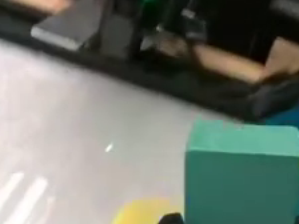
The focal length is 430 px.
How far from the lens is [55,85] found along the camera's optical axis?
0.40 metres

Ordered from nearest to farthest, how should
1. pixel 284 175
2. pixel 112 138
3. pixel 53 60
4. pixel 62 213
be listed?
pixel 284 175 → pixel 62 213 → pixel 112 138 → pixel 53 60

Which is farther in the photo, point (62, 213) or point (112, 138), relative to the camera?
point (112, 138)

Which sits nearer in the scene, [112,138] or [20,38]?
[112,138]

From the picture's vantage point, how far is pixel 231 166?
0.282 feet

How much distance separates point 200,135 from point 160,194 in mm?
222

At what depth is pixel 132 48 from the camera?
1.412ft

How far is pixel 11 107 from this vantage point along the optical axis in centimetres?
35.6

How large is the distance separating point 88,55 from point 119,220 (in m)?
0.28

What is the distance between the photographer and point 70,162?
0.32m

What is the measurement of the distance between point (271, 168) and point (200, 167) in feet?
0.05

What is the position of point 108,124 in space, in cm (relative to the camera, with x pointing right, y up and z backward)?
(-3.4, -1.1, -37.0)

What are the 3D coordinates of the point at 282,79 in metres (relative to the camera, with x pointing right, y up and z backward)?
(0.126, 0.031, -0.406)

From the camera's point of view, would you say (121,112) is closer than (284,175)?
No

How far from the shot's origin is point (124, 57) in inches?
17.12

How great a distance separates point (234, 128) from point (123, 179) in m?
0.22

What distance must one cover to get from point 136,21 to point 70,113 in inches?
4.38

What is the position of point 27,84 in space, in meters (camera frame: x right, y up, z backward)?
(-0.106, 0.023, -0.392)

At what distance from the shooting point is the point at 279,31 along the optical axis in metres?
0.68

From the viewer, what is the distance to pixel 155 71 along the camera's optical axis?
435 millimetres

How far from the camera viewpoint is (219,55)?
574 mm

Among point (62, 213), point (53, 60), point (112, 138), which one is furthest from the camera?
point (53, 60)

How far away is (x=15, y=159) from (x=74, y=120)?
0.07 metres
